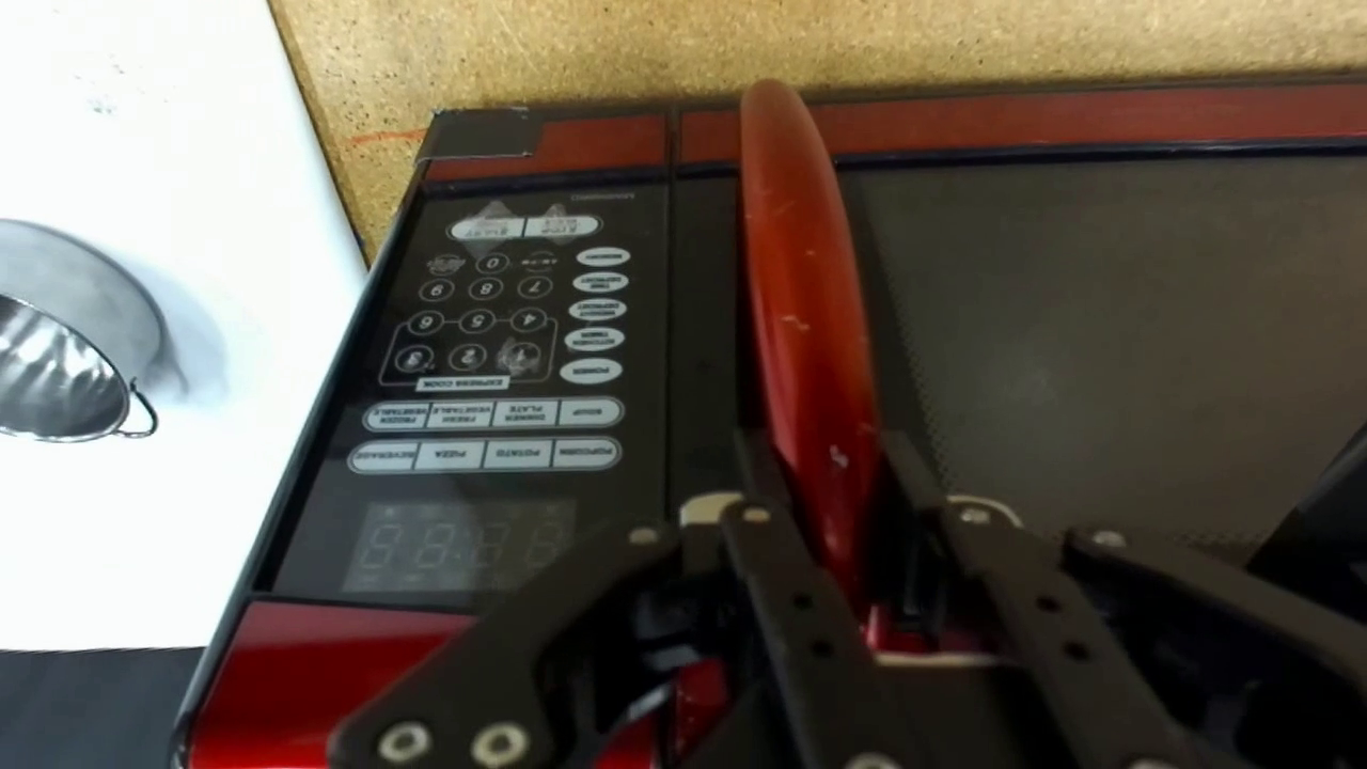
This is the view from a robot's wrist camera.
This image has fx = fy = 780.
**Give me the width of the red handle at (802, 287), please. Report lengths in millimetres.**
24 mm

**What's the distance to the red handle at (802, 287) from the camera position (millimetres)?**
172 mm

